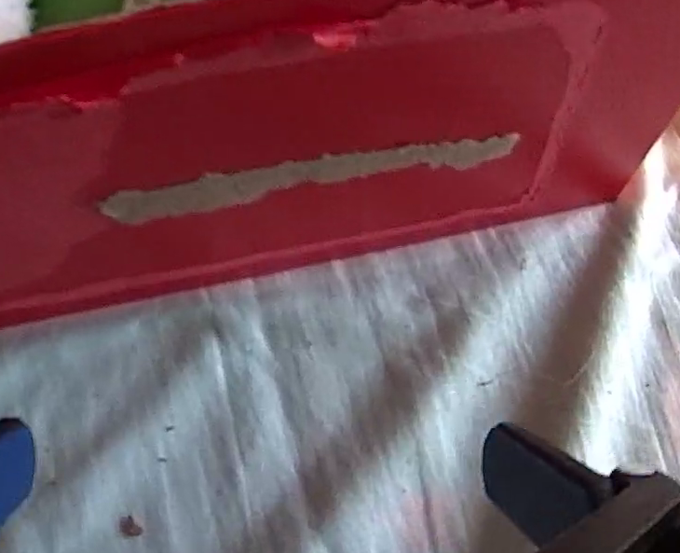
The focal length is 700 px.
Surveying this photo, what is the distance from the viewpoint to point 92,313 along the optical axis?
0.221 m

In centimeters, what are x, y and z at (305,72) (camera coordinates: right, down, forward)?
(-0.7, -4.3, 14.3)

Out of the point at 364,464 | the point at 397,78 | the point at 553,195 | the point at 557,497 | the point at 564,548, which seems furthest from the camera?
the point at 553,195

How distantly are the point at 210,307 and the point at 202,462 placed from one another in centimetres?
5.1

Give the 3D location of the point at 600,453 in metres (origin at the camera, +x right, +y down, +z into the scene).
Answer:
(0.086, 0.058, 0.211)

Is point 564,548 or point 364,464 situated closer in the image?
point 564,548

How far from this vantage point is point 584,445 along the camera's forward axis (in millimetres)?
212

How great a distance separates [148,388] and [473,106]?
129 mm

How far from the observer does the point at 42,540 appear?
0.617ft

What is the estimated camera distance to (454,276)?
0.235 metres

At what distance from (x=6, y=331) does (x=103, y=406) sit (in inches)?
1.77

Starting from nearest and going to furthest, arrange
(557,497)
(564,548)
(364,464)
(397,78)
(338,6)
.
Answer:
(564,548), (557,497), (338,6), (397,78), (364,464)

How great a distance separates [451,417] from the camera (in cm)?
21.4

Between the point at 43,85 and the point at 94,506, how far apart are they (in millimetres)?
132

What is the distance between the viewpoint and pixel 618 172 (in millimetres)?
232

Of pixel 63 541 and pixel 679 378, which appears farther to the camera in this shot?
pixel 679 378

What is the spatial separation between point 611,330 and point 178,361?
0.484ft

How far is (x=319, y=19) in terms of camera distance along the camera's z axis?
128mm

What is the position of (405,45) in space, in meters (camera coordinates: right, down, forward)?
(0.015, -0.050, 0.144)

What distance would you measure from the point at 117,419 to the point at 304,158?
0.102m

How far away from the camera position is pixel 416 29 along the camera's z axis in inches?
5.42

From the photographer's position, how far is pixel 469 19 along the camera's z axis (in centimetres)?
13.9

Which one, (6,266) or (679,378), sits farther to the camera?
(679,378)
